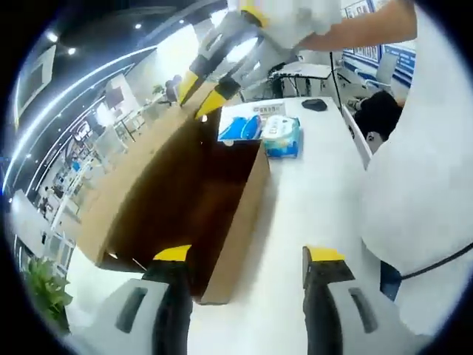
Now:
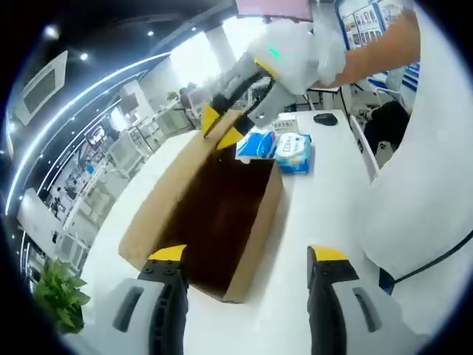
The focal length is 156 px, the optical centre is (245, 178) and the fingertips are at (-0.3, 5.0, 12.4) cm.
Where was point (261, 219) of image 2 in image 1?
[246, 206]
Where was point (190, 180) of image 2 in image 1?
[161, 155]
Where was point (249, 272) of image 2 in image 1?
[233, 266]
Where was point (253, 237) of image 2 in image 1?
[236, 226]
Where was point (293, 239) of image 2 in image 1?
[282, 229]
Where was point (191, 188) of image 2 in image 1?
[163, 166]
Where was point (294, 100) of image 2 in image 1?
[283, 59]
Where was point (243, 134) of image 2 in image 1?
[226, 97]
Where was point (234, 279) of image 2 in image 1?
[213, 276]
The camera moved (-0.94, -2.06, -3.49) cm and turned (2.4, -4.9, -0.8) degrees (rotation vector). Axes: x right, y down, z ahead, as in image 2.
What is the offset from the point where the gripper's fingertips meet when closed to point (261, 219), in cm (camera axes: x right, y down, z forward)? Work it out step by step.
In image 1: (246, 206)
Lens distortion: small
Without the rotation = (246, 206) rotated by (-2.4, 4.9, 0.8) degrees = (259, 213)
Parallax in y = 213 - 219 = -6 px, too small to triangulate
Estimated depth: about 28.4 cm
Right of the camera: about 3.1 cm
Down from the camera: about 7.6 cm
Offset = (right, down, depth) - fingertips = (3.1, 7.6, 28.4) - (-0.3, 5.0, 12.4) = (3.4, 2.6, 16.0) cm
Between the fingers? no
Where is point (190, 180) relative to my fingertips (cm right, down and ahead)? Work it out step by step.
In image 1: (161, 155)
Lens distortion: too large to triangulate
Estimated depth: about 17.8 cm
Right of the camera: about -6.6 cm
Down from the camera: about 0.2 cm
Offset = (right, down, depth) - fingertips = (-6.6, 0.2, 17.8) - (-0.3, 5.0, 12.4) = (-6.3, -4.8, 5.4) cm
Between the fingers? no
